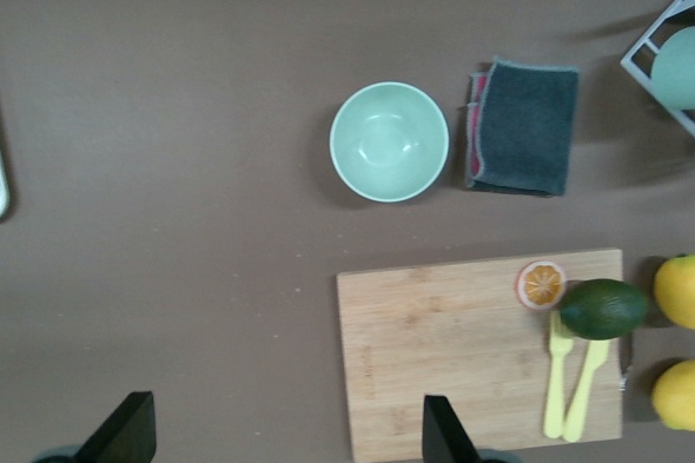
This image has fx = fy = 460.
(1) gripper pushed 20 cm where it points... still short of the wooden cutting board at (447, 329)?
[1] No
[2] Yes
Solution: 2
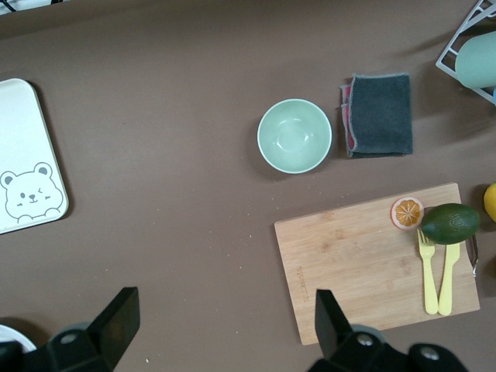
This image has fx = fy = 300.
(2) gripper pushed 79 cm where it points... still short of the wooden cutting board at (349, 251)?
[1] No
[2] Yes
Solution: 1
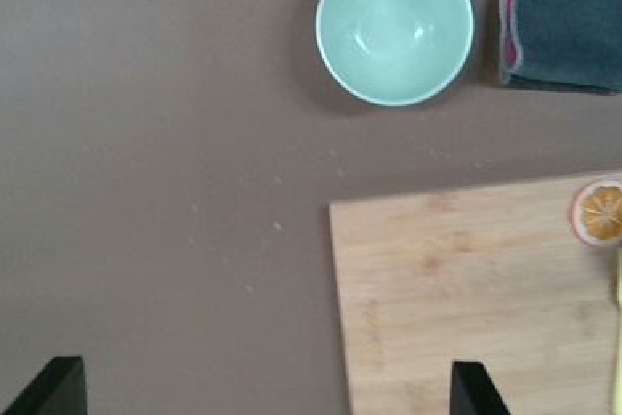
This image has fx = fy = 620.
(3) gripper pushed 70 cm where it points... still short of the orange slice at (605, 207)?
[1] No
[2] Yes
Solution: 1
